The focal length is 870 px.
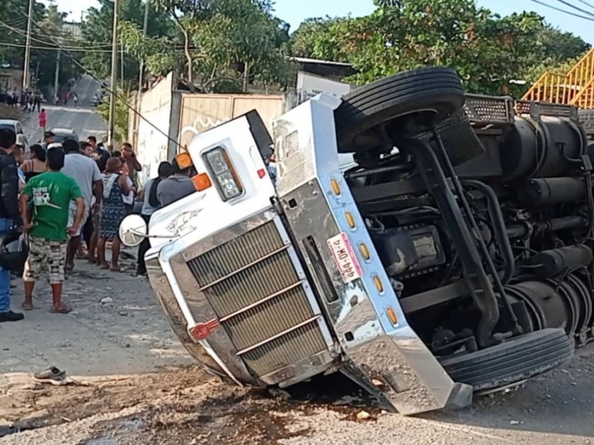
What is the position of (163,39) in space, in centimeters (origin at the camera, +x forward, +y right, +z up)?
(2777, -425, 581)

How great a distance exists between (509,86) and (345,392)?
16692 millimetres

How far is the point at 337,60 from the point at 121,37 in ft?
24.0

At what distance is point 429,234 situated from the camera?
17.1ft

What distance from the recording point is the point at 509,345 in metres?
5.06

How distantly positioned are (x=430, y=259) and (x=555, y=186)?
2281mm

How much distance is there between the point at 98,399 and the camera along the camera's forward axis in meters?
5.46

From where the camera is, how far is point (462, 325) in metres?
5.52

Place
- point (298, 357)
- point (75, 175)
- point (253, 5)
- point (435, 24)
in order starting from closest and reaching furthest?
point (298, 357)
point (75, 175)
point (435, 24)
point (253, 5)

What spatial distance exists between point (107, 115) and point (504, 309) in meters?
37.6

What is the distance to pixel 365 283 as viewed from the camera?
4.53 metres

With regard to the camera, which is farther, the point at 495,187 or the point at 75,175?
the point at 75,175

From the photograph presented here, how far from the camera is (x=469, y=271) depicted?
17.3 ft

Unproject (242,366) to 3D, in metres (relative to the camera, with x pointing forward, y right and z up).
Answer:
(5.04, -0.31, -0.83)

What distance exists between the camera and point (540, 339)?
5.14 meters

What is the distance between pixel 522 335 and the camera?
546 cm

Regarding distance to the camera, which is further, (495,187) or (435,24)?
(435,24)

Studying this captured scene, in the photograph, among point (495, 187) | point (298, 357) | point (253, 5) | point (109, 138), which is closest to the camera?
point (298, 357)

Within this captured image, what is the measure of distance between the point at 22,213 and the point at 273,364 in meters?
3.83

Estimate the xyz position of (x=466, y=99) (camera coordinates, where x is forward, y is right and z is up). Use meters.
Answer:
(6.15, 1.19, 0.86)

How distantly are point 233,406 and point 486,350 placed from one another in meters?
1.53

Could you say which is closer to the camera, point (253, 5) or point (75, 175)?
point (75, 175)

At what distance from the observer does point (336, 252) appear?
4.56 m
